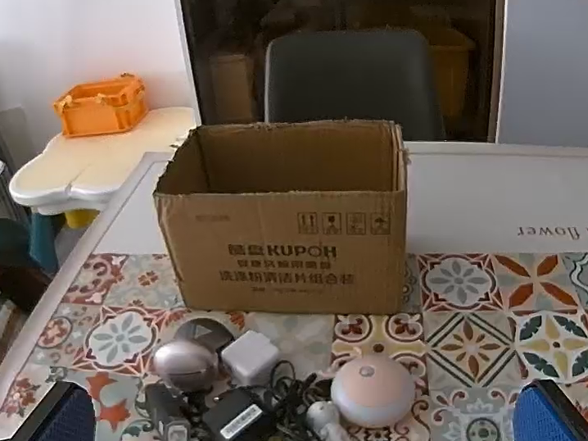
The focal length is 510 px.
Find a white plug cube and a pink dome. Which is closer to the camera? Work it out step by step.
White plug cube: pixel (250, 356), depth ≈ 44.1 cm
Pink dome: pixel (371, 388), depth ≈ 39.7 cm
Compare the depths: 39.7 < 44.1
Closer to the camera: pink dome
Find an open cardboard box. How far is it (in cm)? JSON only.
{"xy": [289, 223], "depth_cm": 44.1}
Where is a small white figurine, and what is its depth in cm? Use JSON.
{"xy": [330, 425], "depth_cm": 38.2}
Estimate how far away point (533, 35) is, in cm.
105.7
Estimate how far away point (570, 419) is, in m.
0.087
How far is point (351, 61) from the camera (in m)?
1.046
